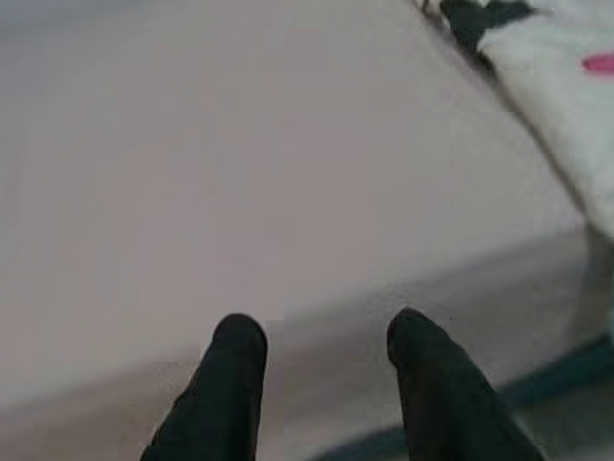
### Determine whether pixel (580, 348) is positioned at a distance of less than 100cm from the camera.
Yes

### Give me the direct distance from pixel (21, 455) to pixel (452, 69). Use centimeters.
Around 68.4cm.

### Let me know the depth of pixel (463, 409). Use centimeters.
7.3cm, roughly.

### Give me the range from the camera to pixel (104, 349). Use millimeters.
Pixel (104, 349) sits about 500mm away.

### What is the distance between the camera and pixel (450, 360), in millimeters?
It's 85mm away.

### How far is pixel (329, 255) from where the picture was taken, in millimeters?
It's roughly 535mm from the lens.

